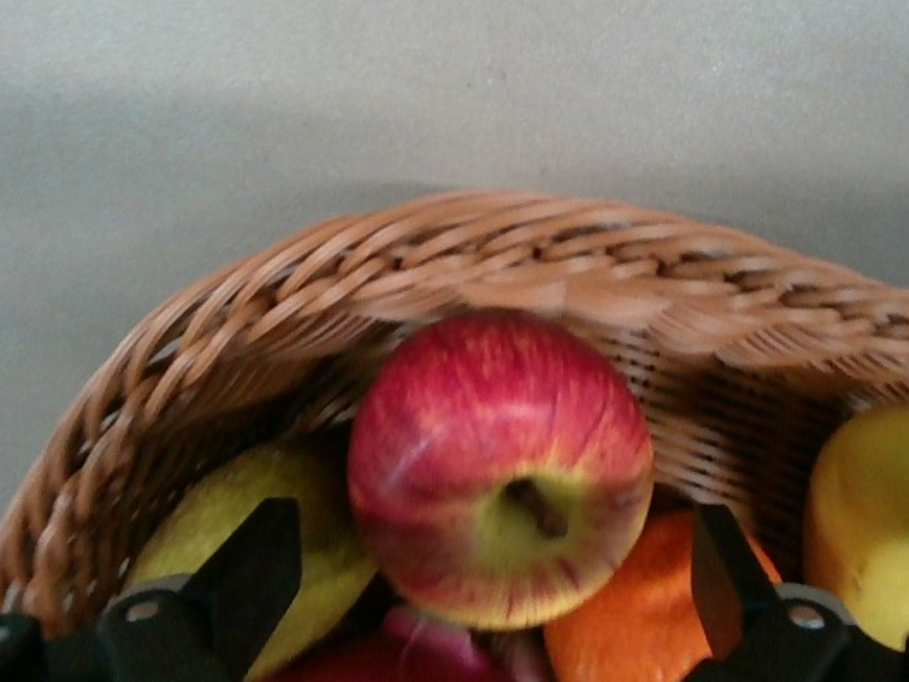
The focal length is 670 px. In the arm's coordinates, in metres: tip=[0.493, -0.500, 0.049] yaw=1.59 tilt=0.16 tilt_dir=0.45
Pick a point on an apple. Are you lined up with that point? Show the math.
Apple: pixel (500, 464)
Going straight down, the gripper lands at: (497, 541)
Gap right in the image ≈ 0.002 m
Gap up in the image ≈ 0.035 m
Image right, in the arm's axes = (cos(yaw), sin(yaw)) = (cos(1.59), sin(1.59)) = (-0.019, 1.000)
Image up, in the arm's axes = (-sin(yaw), cos(yaw)) = (-1.000, -0.019)
Move = gap right · image right + gap up · image up = 0.002 · (-0.019, 1.000) + 0.035 · (-1.000, -0.019) = (-0.035, 0.001) m
Goal = tip + move = (0.493, -0.500) + (-0.035, 0.001) = (0.458, -0.499) m
Distance to move = √((-0.035)² + 0.001²) = 0.035 m
Lined up (within 0.02 m)? 0.035 ≥ 0.02, so no
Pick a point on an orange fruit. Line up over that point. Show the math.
Orange fruit: pixel (629, 629)
Going straight down, the gripper lands at: (497, 541)
Gap right in the image ≈ 0.031 m
Gap up in the image ≈ -0.018 m
Image right, in the arm's axes = (cos(yaw), sin(yaw)) = (cos(1.59), sin(1.59)) = (-0.019, 1.000)
Image up, in the arm's axes = (-sin(yaw), cos(yaw)) = (-1.000, -0.019)
Move = gap right · image right + gap up · image up = 0.031 · (-0.019, 1.000) + (-0.018) · (-1.000, -0.019) = (0.017, 0.031) m
Goal = tip + move = (0.493, -0.500) + (0.017, 0.031) = (0.510, -0.469) m
Distance to move = √(0.017² + 0.031²) = 0.035 m
Already lined up (within 0.02 m)? 0.035 ≥ 0.02, so no
